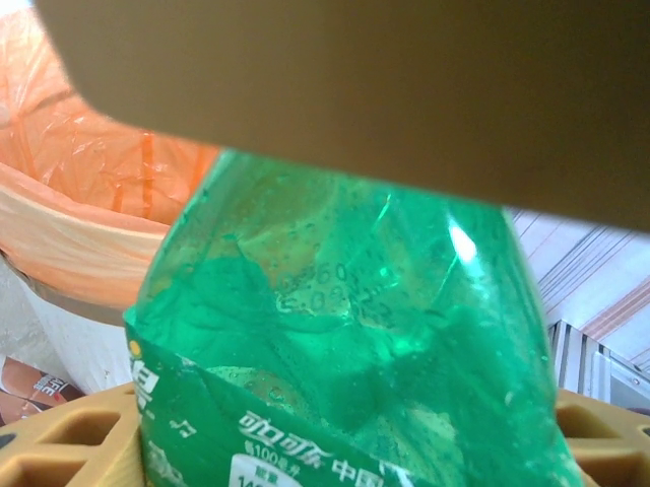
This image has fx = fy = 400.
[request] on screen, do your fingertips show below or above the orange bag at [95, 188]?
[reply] The fingertips appear below the orange bag at [95, 188] in the image.
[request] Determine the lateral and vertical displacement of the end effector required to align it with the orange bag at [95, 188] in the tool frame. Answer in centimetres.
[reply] Shift 23.2 cm to the left and 5.5 cm down.
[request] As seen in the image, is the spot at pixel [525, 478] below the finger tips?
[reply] Yes.
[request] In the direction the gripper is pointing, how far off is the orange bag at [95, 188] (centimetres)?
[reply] 31.2 cm in the pointing direction.
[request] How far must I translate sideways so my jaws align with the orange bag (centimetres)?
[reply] Looks like 23.2 cm to the left.
